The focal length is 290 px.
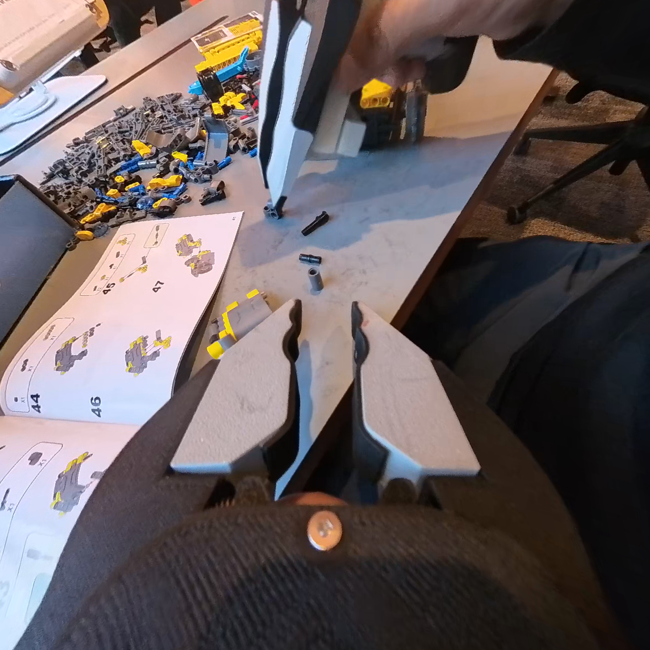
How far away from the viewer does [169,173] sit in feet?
1.018

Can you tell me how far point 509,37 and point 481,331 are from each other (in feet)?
0.693

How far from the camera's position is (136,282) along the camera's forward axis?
9.04 inches

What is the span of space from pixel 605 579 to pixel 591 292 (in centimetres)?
17.4

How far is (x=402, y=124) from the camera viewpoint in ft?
0.888

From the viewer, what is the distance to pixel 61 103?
18.68 inches

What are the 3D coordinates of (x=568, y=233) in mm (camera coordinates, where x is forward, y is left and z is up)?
(947, -808, 301)

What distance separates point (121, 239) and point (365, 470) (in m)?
0.296

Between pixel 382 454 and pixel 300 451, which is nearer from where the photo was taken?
pixel 382 454

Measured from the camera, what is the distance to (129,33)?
5.901 ft

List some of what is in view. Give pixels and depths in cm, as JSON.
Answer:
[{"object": "grey sleeve", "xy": [314, 281], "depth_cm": 18.6}, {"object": "longer black pin", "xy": [314, 222], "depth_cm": 22.1}, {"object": "open instruction booklet", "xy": [134, 314], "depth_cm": 20.4}, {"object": "partly built model", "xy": [393, 110], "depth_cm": 23.6}, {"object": "dark box", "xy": [16, 255], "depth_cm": 23.5}, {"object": "short black pin", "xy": [310, 259], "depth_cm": 20.5}]

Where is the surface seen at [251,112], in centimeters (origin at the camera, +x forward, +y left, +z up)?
(32.5, 8.2, 23.7)

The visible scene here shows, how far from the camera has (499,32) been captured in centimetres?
16.2

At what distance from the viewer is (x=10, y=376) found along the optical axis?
18.8cm

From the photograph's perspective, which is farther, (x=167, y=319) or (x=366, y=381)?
(x=167, y=319)

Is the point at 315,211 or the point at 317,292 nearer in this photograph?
the point at 317,292

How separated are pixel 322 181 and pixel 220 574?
0.875 feet

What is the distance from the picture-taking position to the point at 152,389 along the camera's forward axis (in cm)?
16.7
